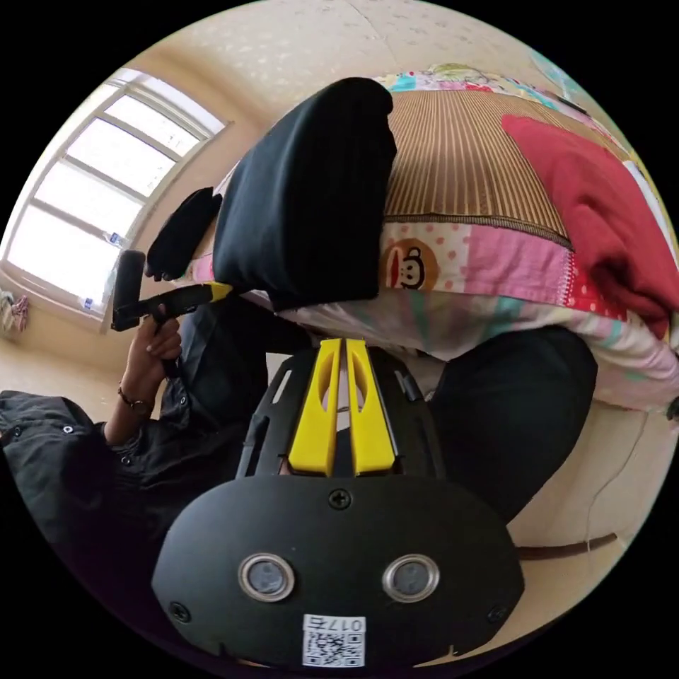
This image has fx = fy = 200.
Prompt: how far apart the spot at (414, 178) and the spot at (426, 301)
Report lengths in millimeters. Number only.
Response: 165

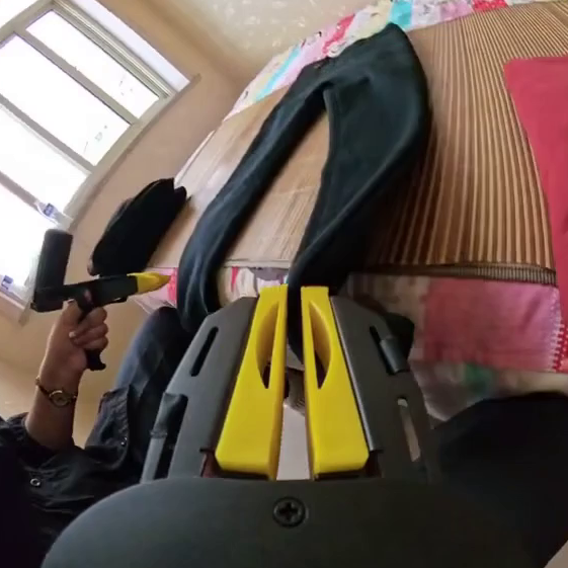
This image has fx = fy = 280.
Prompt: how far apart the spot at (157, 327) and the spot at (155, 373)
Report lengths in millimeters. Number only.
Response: 112

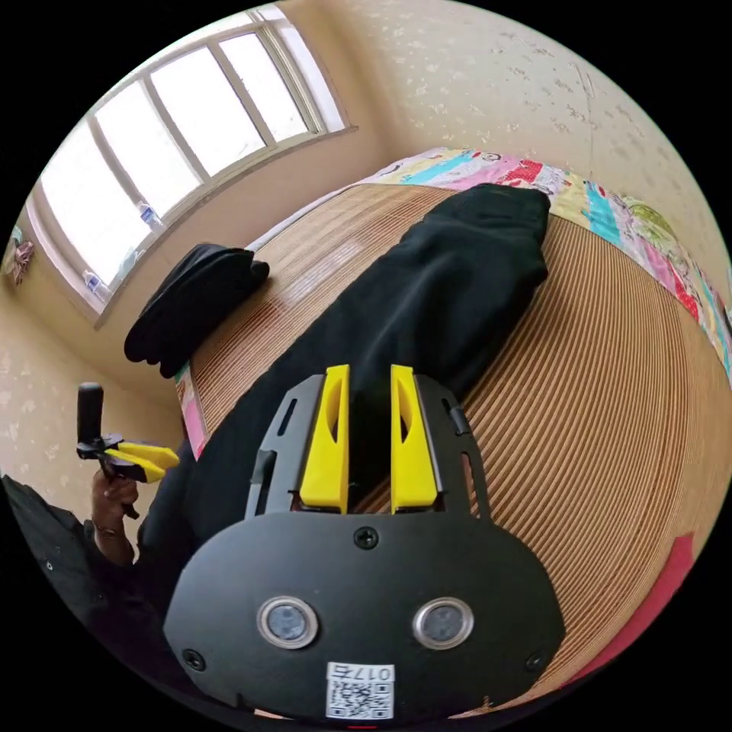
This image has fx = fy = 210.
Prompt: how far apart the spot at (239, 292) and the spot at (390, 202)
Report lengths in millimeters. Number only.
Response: 457

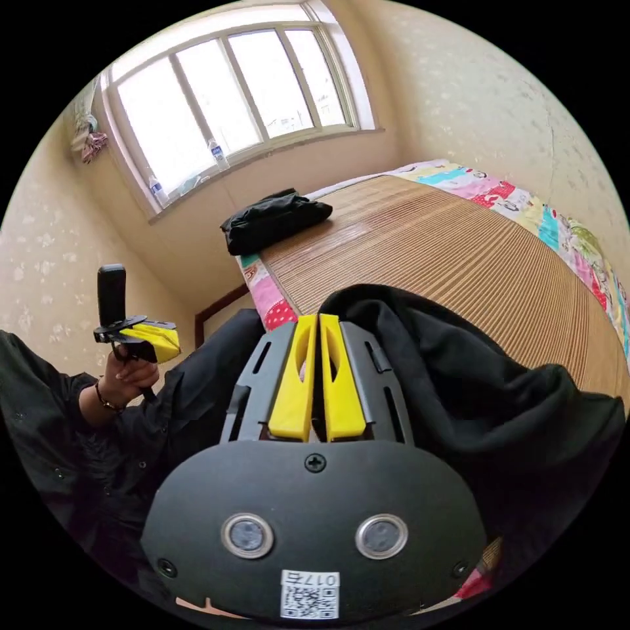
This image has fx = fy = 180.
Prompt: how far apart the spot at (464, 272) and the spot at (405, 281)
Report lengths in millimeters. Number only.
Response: 110

